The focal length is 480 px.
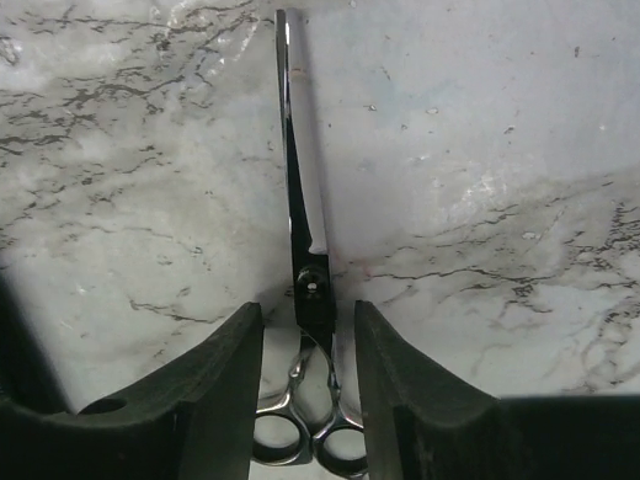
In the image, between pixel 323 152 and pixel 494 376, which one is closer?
pixel 323 152

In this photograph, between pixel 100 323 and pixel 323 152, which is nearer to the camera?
pixel 323 152

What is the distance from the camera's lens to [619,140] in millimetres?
127

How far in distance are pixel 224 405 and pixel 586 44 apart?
0.12m

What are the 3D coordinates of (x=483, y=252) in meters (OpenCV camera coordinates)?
(0.048, 0.004, 0.141)

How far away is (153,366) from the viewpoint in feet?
0.53

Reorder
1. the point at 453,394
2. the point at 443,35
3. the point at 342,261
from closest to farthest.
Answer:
the point at 453,394 → the point at 443,35 → the point at 342,261

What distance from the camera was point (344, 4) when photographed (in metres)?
0.12

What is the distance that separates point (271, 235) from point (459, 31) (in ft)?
0.24

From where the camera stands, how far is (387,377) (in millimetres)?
87

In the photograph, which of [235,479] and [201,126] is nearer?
[235,479]

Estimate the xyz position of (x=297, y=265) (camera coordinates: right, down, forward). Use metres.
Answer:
(-0.007, 0.008, 0.145)

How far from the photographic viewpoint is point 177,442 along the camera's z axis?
0.06m

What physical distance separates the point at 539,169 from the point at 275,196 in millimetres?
73

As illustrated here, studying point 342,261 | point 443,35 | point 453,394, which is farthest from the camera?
point 342,261

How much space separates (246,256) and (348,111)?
2.04 inches

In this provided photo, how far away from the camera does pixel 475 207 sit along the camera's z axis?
0.14 meters

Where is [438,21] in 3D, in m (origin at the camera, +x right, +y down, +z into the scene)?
(0.029, -0.054, 0.118)

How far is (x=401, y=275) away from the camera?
0.476ft

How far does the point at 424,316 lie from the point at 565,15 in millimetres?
90

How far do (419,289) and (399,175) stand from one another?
0.04 meters

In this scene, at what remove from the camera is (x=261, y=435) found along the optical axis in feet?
0.56

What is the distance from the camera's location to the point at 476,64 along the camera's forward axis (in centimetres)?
12.2
